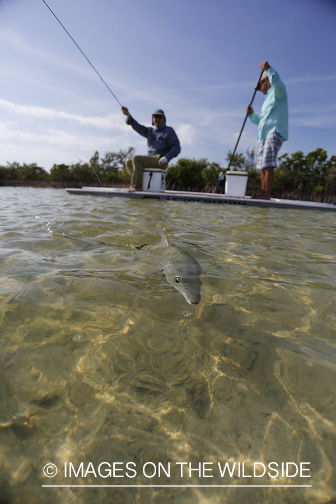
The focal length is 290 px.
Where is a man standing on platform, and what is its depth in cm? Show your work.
Position in the image: (270, 126)
Opposite edges: (266, 199), (272, 68)
Size in pixels = sqrt((272 - 266)**2 + (199 - 68)**2) = 131 px
Real size ~ 151.7 cm
Distance from the camera = focal length * real size / size in pixels = 290 * 151.7 / 131 = 335.8 cm
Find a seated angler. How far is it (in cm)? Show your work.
Position in the image: (156, 147)
Opposite edges: (137, 190), (163, 111)
Size in pixels = sqrt((163 - 137)**2 + (190 - 111)**2) = 83 px
Real size ~ 118.5 cm
Distance from the camera = focal length * real size / size in pixels = 290 * 118.5 / 83 = 414.0 cm
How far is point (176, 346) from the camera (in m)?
0.921
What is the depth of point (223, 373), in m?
0.871
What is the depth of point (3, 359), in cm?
86.3
